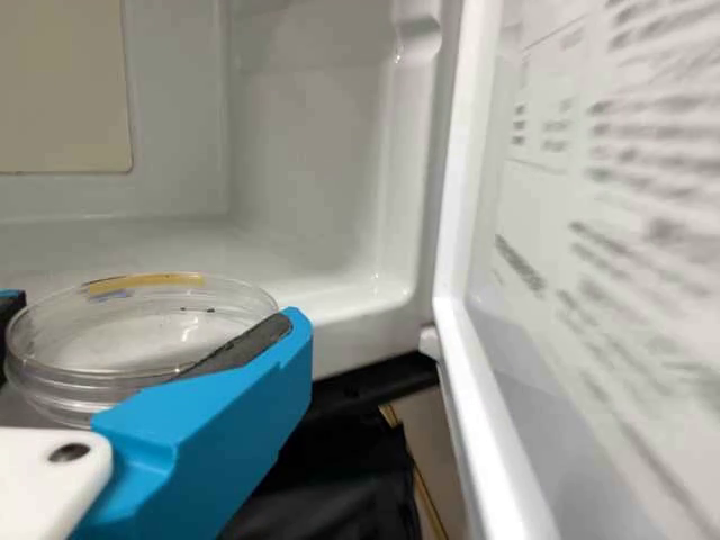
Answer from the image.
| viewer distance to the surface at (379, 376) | 254 mm |
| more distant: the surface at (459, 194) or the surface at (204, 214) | the surface at (204, 214) |
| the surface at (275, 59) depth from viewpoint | 338 mm |
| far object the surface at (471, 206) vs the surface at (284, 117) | the surface at (284, 117) |
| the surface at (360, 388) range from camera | 246 mm |
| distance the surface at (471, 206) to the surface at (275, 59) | 187 mm |
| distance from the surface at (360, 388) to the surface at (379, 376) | 13 mm |
